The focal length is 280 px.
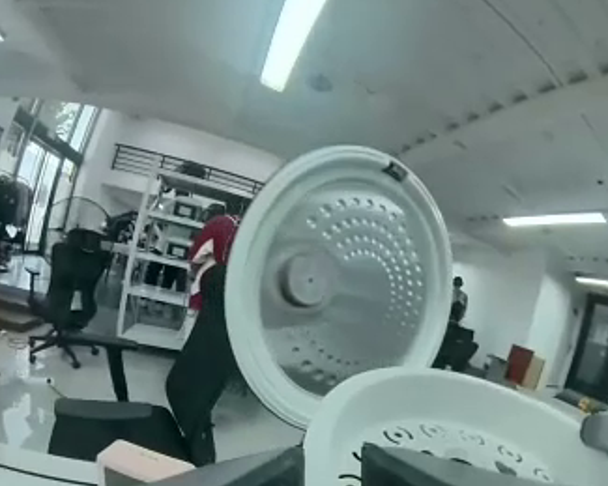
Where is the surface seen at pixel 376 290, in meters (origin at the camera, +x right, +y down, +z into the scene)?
(0.074, 0.047, 0.276)

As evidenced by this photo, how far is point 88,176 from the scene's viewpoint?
12.132 ft

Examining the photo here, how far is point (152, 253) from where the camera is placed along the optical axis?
9.269 ft

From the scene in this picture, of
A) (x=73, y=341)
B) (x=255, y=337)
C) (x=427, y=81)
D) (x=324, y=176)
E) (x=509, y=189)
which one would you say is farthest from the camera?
(x=509, y=189)

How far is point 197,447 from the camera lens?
756 mm

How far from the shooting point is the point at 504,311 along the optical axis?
4.178 metres

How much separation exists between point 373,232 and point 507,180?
3551 mm

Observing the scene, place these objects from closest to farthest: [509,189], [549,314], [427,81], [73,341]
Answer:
[73,341] → [427,81] → [509,189] → [549,314]

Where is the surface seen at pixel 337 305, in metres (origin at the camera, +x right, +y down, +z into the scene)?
(0.030, 0.056, 0.250)

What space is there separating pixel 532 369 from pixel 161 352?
560.0cm

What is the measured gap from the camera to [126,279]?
8.475ft

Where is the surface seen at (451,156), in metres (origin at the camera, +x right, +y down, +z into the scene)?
(1.577, -1.017, 2.901)

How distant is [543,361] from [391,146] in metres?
4.395

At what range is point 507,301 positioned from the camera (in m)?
4.185

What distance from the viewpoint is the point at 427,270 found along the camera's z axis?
312 millimetres

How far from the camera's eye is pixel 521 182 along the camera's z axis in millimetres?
2800

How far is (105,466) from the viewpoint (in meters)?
0.255

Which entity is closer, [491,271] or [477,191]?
[477,191]

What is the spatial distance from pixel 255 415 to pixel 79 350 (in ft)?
5.934

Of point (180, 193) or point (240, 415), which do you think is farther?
point (180, 193)

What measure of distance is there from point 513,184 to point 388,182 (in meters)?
3.619

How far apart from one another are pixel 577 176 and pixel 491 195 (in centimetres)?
119.2

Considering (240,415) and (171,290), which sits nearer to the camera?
(240,415)
